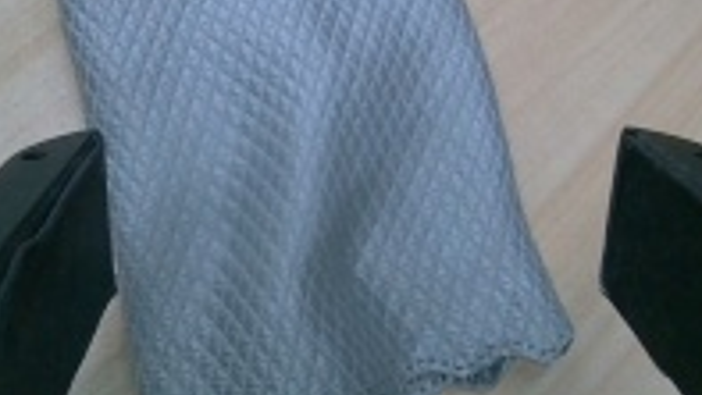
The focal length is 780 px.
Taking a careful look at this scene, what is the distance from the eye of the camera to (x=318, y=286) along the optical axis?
0.402 ft

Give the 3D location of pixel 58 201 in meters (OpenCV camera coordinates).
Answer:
(-0.031, 0.000, 0.079)

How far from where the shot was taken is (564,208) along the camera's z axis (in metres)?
0.151

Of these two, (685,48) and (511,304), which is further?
(685,48)

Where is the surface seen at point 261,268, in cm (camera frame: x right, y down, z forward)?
(-1.4, 1.1, 12.1)

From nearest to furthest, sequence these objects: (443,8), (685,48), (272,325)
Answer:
(272,325) → (443,8) → (685,48)

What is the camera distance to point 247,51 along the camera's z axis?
0.132 metres

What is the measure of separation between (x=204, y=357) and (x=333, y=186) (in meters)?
0.034

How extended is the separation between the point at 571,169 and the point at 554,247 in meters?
0.016

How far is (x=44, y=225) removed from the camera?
75 mm

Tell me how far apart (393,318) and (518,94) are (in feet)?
0.182

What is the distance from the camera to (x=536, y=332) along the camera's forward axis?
0.132 metres

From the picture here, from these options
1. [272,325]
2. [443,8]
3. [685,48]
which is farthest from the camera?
[685,48]

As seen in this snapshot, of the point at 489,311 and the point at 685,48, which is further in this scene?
the point at 685,48

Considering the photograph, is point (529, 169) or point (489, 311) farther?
point (529, 169)

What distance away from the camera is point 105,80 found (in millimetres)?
127

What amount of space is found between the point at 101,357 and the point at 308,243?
1.56 inches

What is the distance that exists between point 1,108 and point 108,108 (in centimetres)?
2.3

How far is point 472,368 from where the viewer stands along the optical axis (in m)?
0.132

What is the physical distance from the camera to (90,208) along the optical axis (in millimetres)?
87

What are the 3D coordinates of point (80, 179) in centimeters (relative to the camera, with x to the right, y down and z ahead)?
(-3.0, -0.2, 8.4)

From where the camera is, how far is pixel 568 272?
0.487ft

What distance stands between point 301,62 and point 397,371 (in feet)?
0.174
